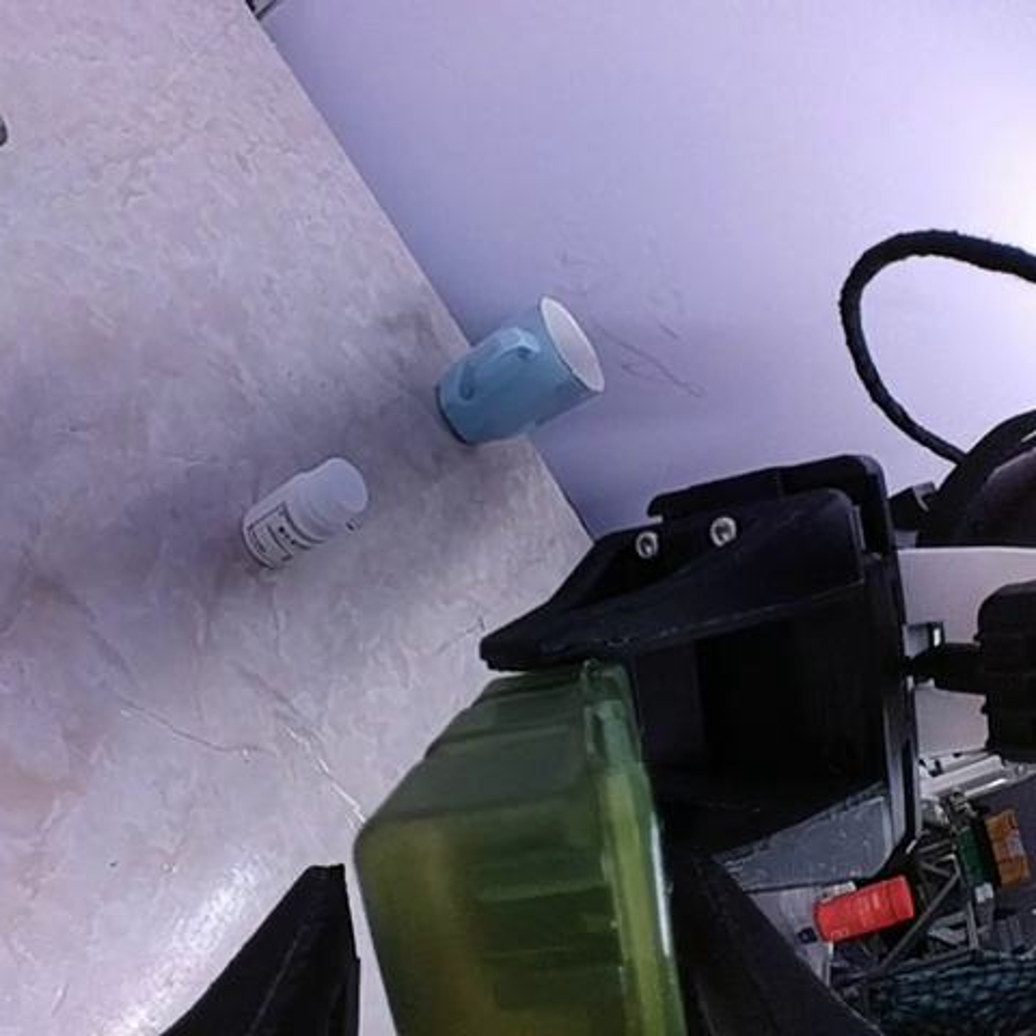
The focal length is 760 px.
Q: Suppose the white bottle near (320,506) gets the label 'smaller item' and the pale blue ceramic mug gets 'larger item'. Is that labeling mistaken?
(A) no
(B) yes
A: A
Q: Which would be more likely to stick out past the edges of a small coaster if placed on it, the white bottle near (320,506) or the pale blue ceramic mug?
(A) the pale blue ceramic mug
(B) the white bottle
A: A
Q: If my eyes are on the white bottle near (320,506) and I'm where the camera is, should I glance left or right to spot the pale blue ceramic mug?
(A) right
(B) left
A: A
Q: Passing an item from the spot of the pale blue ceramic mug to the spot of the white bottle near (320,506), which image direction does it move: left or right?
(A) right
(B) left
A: B
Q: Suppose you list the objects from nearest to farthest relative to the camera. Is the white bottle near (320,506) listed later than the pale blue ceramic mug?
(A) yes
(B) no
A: B
